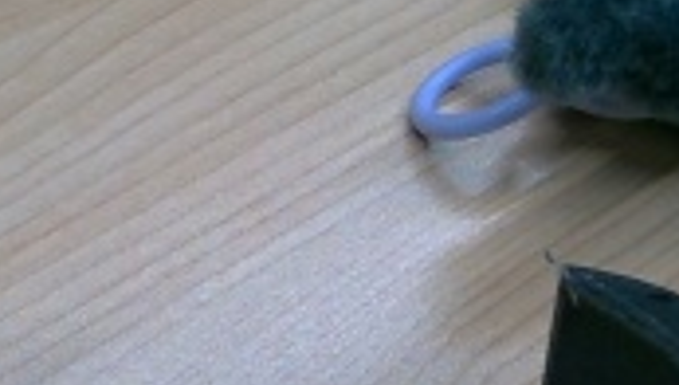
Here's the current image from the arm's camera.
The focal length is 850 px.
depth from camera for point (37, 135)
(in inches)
6.3 in
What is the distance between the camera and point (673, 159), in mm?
172 mm
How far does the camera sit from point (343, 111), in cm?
17.2 cm
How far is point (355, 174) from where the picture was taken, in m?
0.161 m
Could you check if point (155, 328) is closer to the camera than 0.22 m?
yes
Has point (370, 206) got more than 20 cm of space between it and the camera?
no
